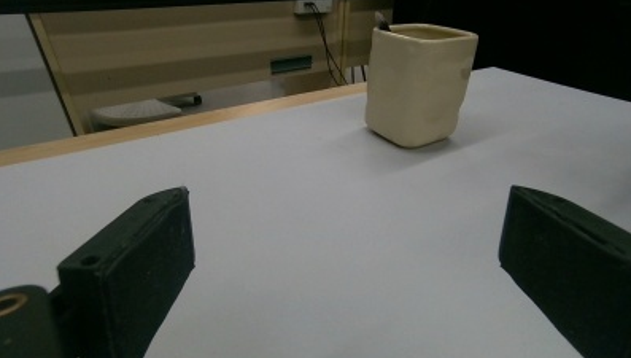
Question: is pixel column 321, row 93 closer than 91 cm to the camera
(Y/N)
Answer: Y

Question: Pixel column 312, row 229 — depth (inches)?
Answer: 9.8 in

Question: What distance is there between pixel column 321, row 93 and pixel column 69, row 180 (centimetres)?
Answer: 37.2 cm

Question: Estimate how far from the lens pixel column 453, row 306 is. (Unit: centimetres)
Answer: 19.6 cm

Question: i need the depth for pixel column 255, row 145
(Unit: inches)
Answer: 14.2 in

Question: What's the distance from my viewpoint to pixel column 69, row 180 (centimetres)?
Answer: 29.7 cm

